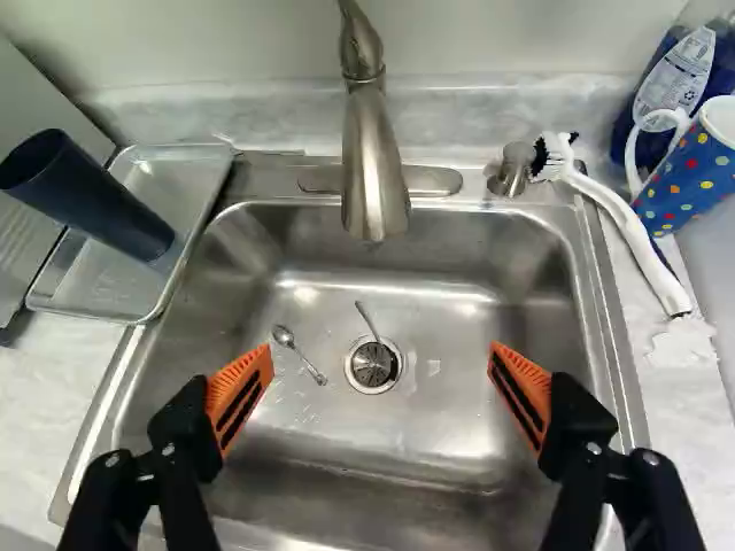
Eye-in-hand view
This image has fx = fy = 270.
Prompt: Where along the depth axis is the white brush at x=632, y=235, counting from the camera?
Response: Around 33.9 centimetres.

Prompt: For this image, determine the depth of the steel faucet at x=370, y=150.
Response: Around 18.2 centimetres.

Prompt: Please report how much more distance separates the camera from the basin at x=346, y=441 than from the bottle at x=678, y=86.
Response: Around 22.2 centimetres.

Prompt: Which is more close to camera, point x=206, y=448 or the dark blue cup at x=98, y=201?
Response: Point x=206, y=448.

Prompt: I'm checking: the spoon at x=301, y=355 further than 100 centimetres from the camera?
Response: No.

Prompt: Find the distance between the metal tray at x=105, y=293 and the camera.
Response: Around 40.0 centimetres.

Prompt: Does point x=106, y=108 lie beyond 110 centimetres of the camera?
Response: No.

